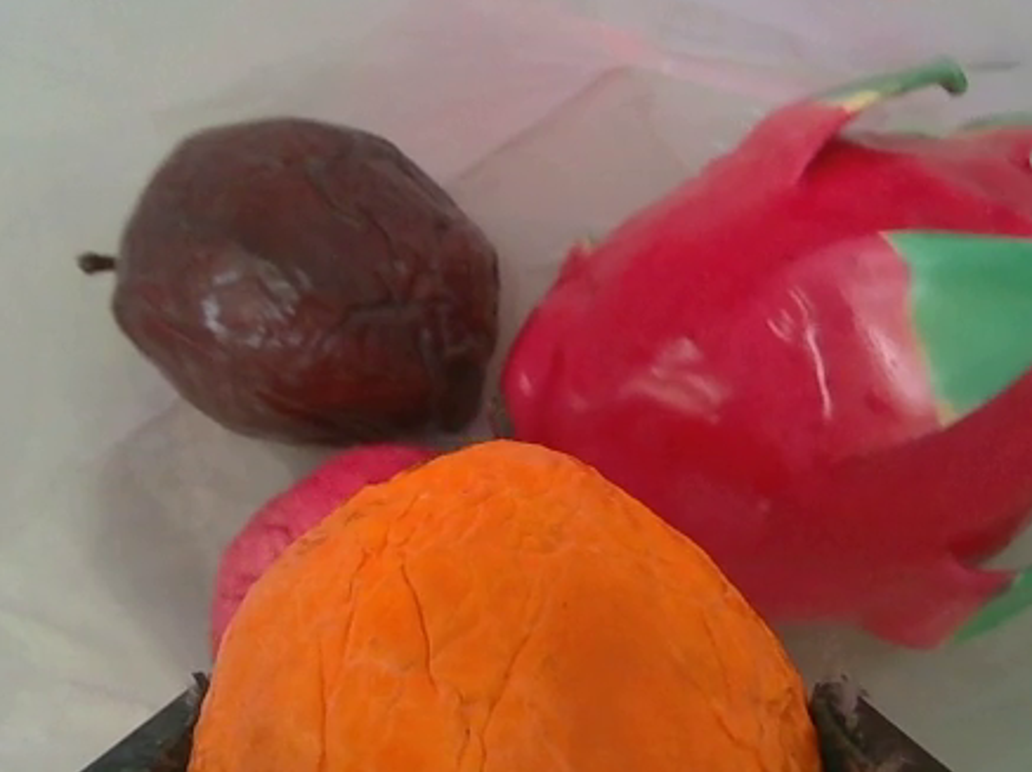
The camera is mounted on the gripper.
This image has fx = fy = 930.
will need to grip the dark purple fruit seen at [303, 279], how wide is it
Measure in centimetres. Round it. About 8 centimetres, judging by the image.
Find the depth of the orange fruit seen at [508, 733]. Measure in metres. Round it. About 0.07 metres.
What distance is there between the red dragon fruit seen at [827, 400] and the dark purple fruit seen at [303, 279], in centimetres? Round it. Looks like 10 centimetres.
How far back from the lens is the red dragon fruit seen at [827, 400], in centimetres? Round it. The depth is 13 centimetres.
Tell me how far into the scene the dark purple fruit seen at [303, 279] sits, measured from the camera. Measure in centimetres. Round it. 18 centimetres, roughly.
